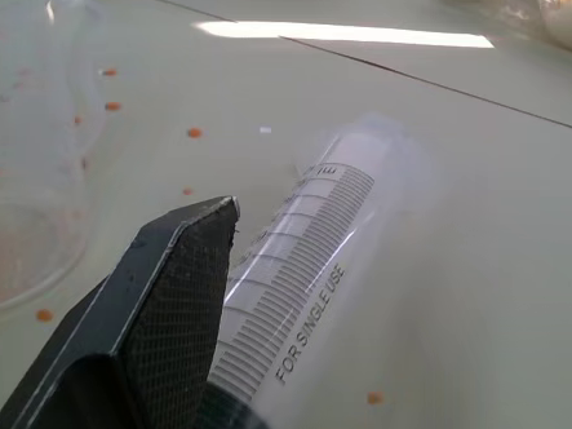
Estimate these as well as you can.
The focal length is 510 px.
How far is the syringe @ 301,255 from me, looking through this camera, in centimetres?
17.2 cm

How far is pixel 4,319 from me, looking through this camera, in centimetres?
15.4 cm

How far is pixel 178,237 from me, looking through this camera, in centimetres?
7.7 cm

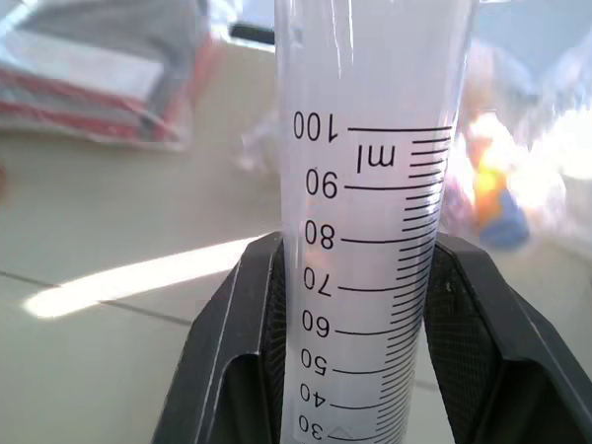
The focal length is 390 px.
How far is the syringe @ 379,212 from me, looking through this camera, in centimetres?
6.9 cm

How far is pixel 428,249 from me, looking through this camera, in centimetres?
7.7 cm

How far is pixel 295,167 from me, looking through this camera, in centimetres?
7.2 cm

